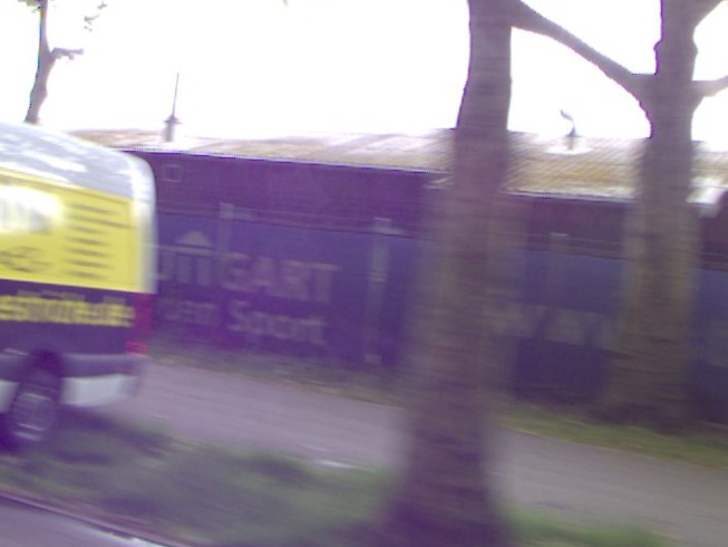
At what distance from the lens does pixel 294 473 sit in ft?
29.0

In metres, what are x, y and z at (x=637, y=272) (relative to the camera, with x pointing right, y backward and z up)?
(3.15, -13.49, 0.01)

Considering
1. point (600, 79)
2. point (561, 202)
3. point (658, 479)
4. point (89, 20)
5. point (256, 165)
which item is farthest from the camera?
point (89, 20)

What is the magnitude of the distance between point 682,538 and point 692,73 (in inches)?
266

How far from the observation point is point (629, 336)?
13.5m

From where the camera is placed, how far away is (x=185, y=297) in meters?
17.4

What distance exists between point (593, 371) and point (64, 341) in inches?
315

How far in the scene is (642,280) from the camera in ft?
43.9

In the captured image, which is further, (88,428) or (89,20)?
(89,20)

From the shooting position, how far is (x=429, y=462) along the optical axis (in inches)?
271

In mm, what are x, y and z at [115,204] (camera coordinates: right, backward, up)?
(-2253, -9757, 600)

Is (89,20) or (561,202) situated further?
(89,20)

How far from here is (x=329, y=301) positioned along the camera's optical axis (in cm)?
1641

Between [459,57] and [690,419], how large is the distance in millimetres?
7714

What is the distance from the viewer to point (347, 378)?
15.2 metres

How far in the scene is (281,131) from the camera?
2609 centimetres

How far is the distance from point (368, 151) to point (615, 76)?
30.3 ft

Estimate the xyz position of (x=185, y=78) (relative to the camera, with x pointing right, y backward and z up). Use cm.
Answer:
(-404, -2449, 423)

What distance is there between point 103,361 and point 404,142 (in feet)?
50.2

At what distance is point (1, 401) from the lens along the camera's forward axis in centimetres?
843

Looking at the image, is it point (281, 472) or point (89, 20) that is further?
point (89, 20)

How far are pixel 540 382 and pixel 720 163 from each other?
8.04 m

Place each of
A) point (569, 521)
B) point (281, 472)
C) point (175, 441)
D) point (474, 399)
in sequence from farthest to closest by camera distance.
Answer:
1. point (175, 441)
2. point (281, 472)
3. point (569, 521)
4. point (474, 399)
